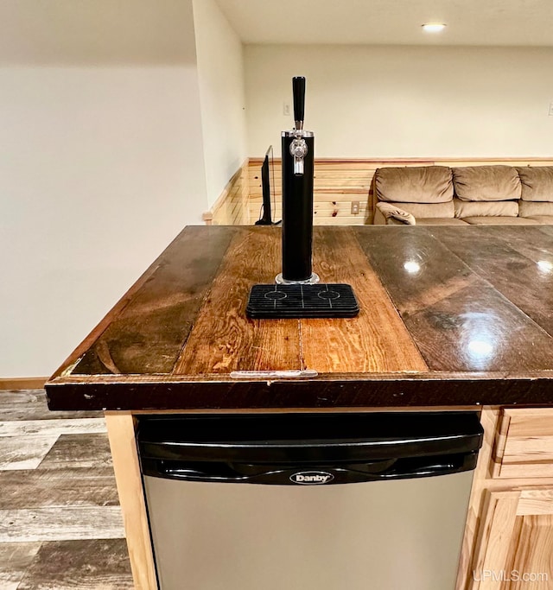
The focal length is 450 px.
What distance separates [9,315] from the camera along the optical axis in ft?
7.65

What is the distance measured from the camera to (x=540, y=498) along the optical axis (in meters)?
0.82

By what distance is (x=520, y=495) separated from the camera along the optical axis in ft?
2.69

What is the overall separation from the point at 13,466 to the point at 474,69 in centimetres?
460

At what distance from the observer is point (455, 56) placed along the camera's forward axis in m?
4.10

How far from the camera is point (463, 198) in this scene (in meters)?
4.08

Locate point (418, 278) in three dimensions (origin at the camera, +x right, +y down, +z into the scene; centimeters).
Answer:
(34, -4, 108)

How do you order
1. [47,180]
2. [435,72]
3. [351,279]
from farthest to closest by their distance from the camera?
[435,72], [47,180], [351,279]

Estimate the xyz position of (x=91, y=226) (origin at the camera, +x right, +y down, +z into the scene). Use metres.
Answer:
(-0.88, -0.32, 2.14)

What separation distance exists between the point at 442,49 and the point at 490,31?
808mm

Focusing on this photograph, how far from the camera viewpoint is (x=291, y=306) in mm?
907

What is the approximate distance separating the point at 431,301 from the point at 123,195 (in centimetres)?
160

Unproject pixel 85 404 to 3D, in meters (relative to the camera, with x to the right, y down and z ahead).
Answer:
(-0.30, 0.17, 0.71)

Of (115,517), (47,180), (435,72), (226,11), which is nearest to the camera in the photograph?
(115,517)

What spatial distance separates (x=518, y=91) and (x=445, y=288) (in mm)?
4147

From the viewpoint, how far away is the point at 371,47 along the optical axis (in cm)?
407

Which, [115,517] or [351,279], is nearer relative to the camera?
[351,279]

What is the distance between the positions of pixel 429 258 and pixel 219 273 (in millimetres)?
567

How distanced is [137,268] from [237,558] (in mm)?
1635

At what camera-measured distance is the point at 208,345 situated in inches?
30.8

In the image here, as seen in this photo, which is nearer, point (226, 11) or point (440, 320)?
point (440, 320)

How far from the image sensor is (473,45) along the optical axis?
397 cm

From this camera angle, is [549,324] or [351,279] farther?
[351,279]
